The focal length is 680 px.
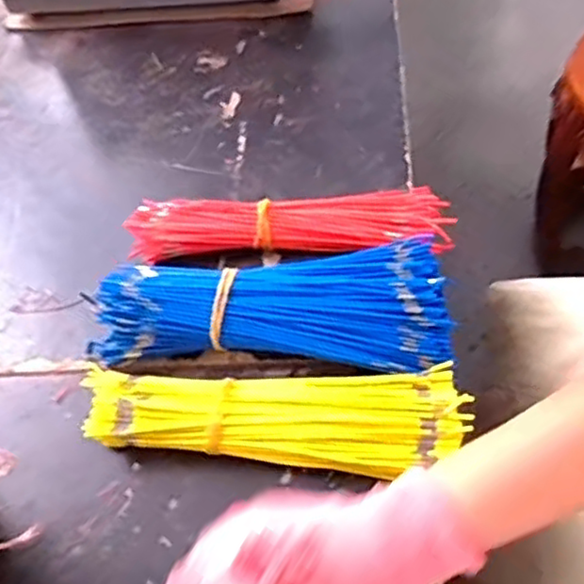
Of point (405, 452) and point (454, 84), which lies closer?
point (405, 452)

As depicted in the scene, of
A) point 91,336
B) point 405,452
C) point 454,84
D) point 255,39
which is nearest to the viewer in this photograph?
point 405,452

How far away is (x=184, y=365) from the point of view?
0.50 meters

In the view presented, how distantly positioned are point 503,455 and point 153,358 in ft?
0.86

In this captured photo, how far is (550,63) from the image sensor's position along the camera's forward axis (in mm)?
1753

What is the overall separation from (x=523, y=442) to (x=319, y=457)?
136 mm

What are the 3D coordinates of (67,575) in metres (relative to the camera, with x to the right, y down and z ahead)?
(-0.130, 0.166, 0.429)

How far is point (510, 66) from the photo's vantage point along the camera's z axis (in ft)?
5.97

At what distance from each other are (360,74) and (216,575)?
1.639ft

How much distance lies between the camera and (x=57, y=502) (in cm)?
45.3

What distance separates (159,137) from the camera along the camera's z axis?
0.64m

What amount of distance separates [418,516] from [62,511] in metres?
0.24

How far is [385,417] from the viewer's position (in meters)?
0.43

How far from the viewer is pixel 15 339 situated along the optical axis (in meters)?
0.53

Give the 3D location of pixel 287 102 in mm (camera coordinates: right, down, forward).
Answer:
(-3, -184, 653)

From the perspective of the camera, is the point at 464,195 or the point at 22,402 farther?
the point at 464,195

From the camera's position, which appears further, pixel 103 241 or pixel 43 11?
pixel 43 11

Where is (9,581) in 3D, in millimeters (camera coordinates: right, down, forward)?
(-162, 168, 430)

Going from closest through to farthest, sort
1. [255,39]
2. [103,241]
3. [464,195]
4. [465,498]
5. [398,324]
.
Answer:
[465,498] → [398,324] → [103,241] → [255,39] → [464,195]

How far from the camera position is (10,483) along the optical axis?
0.46 metres

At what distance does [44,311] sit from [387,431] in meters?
0.28

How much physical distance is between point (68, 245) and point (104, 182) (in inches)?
2.78

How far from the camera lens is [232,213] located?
54.7cm
